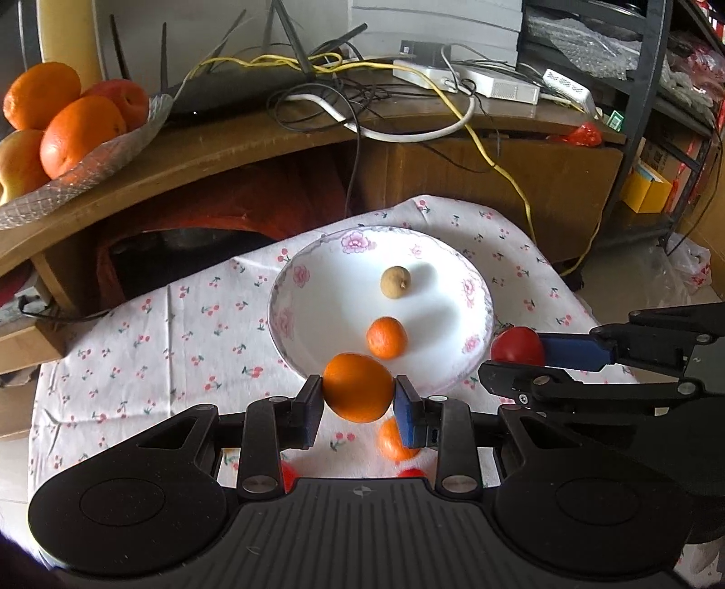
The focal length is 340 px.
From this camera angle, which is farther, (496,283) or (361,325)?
(496,283)

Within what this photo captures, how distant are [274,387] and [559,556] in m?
0.24

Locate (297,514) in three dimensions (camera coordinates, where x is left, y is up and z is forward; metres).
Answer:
(0.012, -0.037, 0.052)

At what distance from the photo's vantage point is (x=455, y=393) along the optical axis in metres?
0.25

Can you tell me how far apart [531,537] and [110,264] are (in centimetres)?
43.0

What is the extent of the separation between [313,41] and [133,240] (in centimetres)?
48.6

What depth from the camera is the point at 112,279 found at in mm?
318

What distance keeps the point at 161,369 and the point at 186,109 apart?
284 millimetres

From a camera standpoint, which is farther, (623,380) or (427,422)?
(623,380)

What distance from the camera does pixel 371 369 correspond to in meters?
0.14

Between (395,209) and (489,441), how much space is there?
30.1 cm

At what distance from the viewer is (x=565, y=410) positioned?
104mm

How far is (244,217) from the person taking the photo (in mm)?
345

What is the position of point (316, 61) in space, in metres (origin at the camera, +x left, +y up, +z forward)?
(0.063, 0.339, 0.378)

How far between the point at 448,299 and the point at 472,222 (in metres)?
0.12

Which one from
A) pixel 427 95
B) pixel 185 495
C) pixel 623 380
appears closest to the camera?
pixel 185 495

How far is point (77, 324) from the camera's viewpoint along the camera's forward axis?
0.29m

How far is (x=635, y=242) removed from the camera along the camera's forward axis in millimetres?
752

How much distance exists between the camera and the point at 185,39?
0.39 m

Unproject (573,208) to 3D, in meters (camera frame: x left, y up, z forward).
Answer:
(-0.352, 0.162, 0.466)

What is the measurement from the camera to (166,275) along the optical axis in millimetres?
364

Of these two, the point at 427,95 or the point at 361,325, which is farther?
the point at 427,95

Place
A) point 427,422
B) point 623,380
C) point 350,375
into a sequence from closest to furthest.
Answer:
point 427,422
point 350,375
point 623,380
